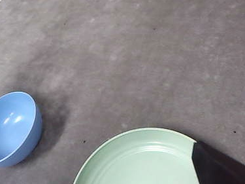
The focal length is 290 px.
Input: the depth at the bowl at (6, 129)? A rough figure will do. Tell me briefly.
Output: Maybe 0.54 meters.
Input: Is the bowl at (6, 129) positioned to the left or right of the gripper in this frame? Answer in a sentence.
Output: I'd say left.
